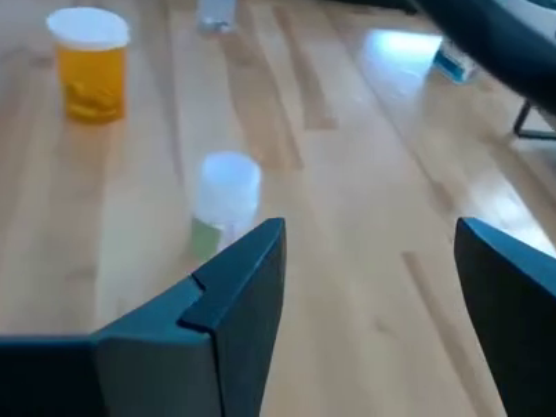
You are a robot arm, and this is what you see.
is the orange bottle more right than the gripper fingers
Yes or no?
no
is the green label more right than the gripper fingers
Yes or no?
no
Checking: how far is the green label from my camera right now? [centimetres] A rough figure will do.
approx. 24 cm
How far ahead of your fingertips is the orange bottle, counting only the way the gripper faces? [centimetres] A rough figure will do.
approx. 20 cm
Estimate the vertical offset, in the tool frame, from the end-effector axis to the orange bottle. [centimetres] A rough figure will do.
up by 2 cm
